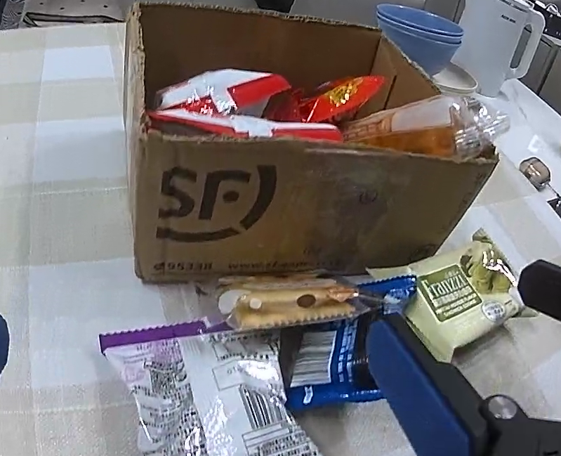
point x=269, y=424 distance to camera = 219mm
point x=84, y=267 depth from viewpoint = 297mm
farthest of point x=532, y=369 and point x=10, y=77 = point x=10, y=77
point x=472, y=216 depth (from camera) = 465mm
